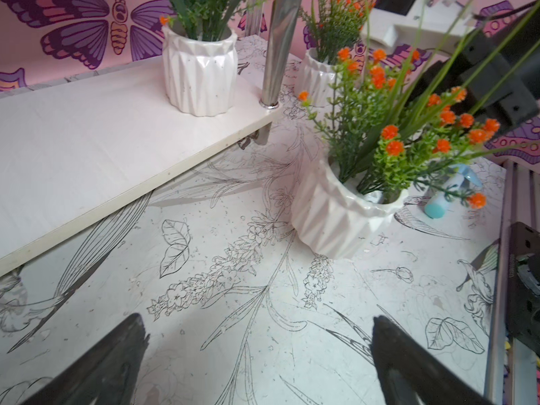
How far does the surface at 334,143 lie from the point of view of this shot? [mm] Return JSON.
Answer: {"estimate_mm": 203}
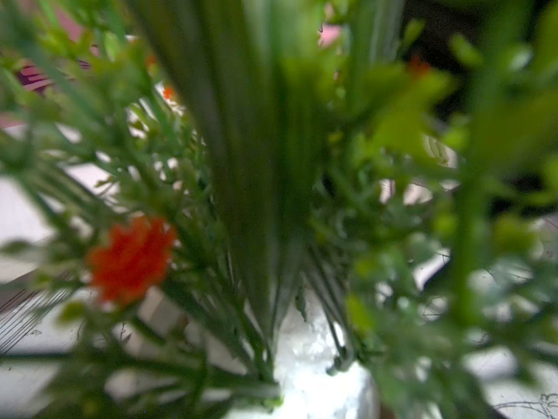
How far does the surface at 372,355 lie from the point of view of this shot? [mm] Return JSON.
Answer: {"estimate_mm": 112}
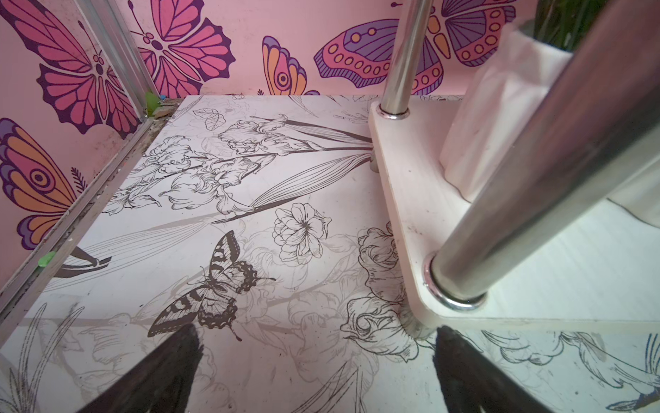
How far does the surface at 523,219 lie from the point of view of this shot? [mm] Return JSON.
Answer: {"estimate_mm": 80}
